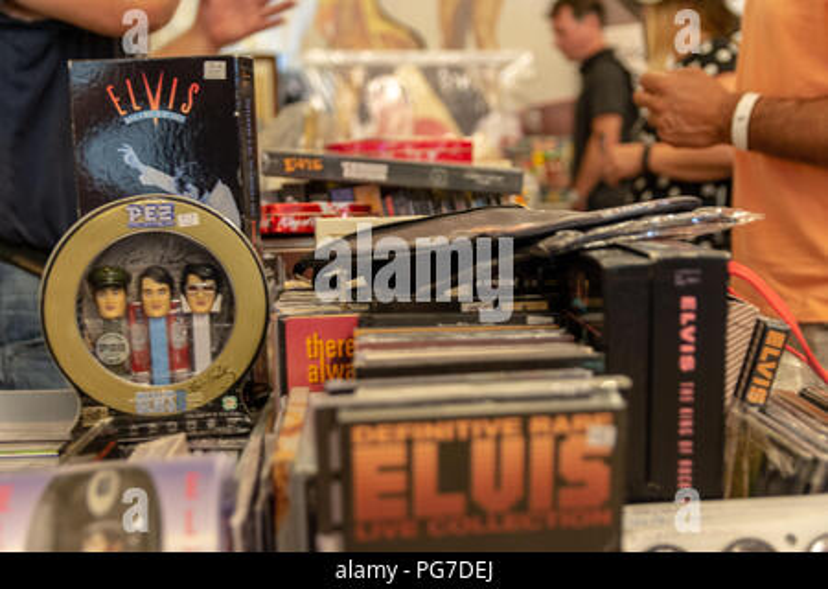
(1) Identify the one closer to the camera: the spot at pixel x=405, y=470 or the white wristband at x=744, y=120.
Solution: spot at pixel x=405, y=470
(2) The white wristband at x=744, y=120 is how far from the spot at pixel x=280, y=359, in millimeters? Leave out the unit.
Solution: 643
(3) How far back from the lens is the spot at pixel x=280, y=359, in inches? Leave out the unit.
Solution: 40.4
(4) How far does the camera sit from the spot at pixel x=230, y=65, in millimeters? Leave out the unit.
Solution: 1085
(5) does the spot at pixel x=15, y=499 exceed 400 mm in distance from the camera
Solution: yes
